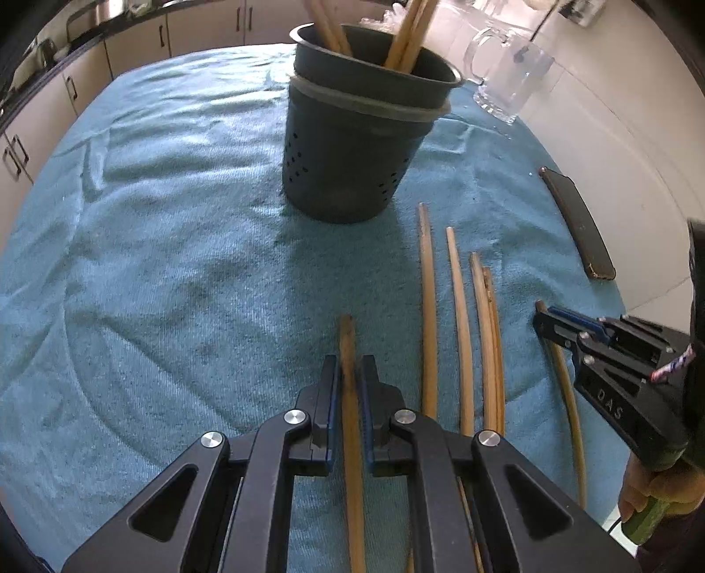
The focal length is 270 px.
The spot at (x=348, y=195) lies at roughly 13.8 centimeters from the camera.
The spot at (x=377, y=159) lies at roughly 11.6 centimeters from the camera.
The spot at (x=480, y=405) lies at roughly 13.6 centimeters from the camera.
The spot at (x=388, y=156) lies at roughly 11.5 centimeters from the camera.
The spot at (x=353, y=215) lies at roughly 15.5 centimeters from the camera.
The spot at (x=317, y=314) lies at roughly 13.7 centimeters from the camera.
